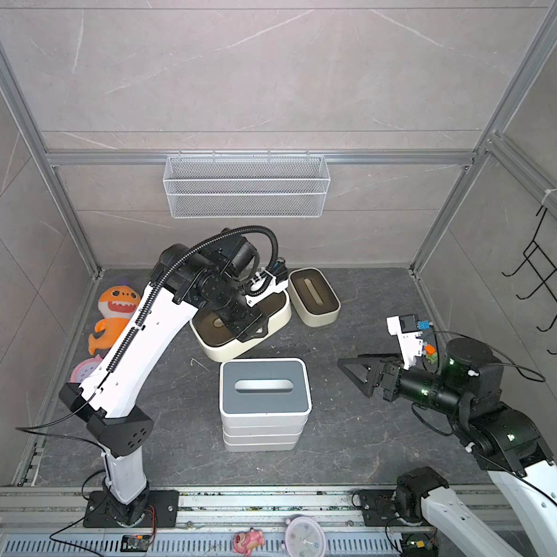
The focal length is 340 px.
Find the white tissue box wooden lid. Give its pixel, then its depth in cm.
(232, 441), 79.7 cm
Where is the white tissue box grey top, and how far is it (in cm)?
(287, 433), 73.8 cm
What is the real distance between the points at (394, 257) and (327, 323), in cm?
43.4
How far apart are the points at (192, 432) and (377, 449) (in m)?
0.463
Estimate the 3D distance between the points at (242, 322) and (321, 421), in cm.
45.9
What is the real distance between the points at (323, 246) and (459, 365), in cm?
78.0
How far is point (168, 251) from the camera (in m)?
0.460
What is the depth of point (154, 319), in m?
0.441
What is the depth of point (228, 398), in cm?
66.9
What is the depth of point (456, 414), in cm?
51.2
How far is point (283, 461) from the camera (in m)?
0.817
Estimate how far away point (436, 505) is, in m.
0.611
